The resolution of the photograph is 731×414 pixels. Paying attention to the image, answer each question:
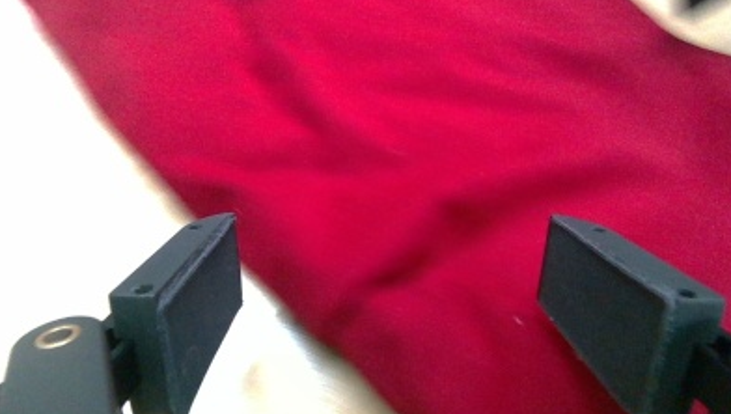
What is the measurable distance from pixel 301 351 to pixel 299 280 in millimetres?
22

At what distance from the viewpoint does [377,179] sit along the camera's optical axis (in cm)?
15.7

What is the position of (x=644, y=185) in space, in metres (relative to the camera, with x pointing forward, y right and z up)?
(0.167, 0.114, 0.009)

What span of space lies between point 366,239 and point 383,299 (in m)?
0.022

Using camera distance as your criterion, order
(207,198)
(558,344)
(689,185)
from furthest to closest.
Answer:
(689,185), (207,198), (558,344)

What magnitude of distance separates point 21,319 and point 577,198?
19.5 centimetres

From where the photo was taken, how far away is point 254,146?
15.9 cm

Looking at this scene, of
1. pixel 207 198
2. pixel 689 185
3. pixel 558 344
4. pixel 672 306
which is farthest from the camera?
pixel 689 185

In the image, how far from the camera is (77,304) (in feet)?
0.378

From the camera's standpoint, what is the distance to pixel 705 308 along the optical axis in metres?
0.062

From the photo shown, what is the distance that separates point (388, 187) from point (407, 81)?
0.195ft

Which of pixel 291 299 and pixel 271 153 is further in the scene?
pixel 271 153

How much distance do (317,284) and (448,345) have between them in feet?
0.147

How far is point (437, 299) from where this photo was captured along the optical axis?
0.437 ft

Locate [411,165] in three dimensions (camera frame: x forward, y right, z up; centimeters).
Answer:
(16.1, 1.8, 1.7)

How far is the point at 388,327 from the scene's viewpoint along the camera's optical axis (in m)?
0.125

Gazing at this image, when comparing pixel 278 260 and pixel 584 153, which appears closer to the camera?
pixel 278 260

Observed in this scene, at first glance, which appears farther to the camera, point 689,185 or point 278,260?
point 689,185

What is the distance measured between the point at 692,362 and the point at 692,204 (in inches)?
5.06

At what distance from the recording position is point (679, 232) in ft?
0.511

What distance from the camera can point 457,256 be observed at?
0.475 ft

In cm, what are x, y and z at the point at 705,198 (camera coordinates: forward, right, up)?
(16.4, 13.6, 0.3)

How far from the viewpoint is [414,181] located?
156 mm
